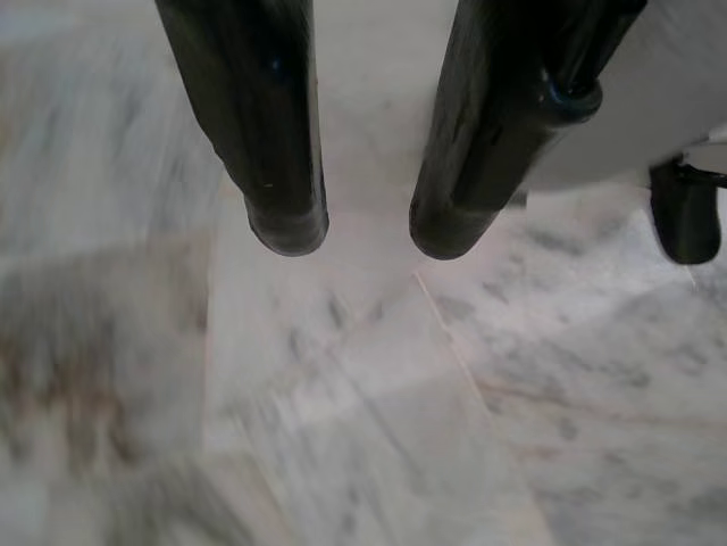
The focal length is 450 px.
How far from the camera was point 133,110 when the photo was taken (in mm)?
644

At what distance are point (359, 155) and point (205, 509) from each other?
1.765ft

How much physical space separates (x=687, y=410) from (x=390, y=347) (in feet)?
1.30

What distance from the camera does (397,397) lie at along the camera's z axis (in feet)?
2.00

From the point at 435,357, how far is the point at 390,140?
0.30 m

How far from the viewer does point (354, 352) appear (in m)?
0.61

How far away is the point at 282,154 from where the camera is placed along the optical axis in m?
0.06

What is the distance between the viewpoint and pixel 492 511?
59.9 centimetres

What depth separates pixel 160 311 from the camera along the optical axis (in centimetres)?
63.3

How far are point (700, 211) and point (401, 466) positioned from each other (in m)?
0.50

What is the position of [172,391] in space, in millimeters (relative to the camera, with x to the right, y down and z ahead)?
(-275, 170, 631)

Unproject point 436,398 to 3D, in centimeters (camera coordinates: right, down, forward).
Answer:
(9.3, 17.1, 60.4)

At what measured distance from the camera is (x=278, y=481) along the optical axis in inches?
24.48

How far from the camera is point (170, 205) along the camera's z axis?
0.64 m

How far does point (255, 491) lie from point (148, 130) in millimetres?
534

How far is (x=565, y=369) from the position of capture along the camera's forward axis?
0.59 meters

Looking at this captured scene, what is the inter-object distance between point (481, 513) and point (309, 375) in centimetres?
29.5

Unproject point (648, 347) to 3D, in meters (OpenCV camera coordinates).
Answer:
(0.368, 0.100, 0.585)
